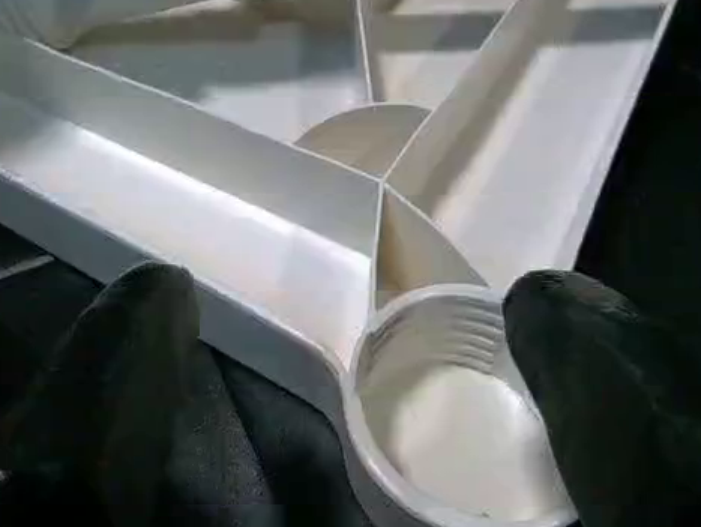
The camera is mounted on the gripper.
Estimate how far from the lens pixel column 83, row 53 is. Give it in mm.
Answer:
265 mm
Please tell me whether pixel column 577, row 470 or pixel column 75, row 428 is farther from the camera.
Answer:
pixel column 577, row 470
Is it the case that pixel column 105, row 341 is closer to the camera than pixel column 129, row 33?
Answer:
yes
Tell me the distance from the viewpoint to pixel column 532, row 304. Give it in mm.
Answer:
94 mm
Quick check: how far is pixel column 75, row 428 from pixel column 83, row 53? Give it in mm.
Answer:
250 mm
